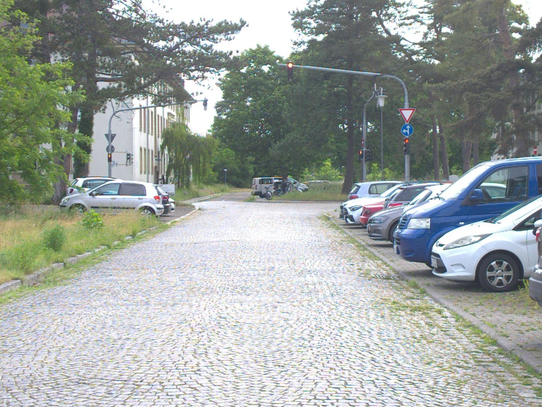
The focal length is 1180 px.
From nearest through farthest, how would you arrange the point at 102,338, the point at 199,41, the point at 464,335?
1. the point at 102,338
2. the point at 464,335
3. the point at 199,41

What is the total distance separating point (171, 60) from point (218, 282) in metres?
42.4

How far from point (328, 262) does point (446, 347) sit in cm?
1062

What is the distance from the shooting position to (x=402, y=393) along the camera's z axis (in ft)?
28.1

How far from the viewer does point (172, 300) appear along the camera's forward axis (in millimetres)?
15209

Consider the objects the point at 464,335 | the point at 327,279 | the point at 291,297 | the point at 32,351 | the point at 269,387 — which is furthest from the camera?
the point at 327,279

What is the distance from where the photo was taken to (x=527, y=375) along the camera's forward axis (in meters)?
9.88

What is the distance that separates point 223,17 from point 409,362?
5489 centimetres

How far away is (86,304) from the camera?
49.2ft

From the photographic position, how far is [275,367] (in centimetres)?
967

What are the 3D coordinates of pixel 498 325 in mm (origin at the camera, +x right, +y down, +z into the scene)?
(2509, 1326, 12979)

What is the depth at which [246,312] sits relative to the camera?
13.6m

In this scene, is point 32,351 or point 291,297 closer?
point 32,351

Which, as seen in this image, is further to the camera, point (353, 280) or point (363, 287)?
point (353, 280)

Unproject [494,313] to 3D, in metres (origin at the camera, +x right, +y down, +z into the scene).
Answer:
(2.71, 1.33, 14.36)

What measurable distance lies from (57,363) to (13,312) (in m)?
4.62

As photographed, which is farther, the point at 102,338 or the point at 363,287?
the point at 363,287

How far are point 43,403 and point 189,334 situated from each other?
343cm

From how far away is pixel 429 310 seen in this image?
1463 centimetres

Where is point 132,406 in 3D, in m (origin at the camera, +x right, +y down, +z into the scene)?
(-0.94, 1.37, 7.99)

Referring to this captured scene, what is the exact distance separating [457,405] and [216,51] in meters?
56.1

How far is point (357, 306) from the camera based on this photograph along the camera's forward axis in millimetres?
14789

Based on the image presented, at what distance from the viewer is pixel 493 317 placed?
13.9 m
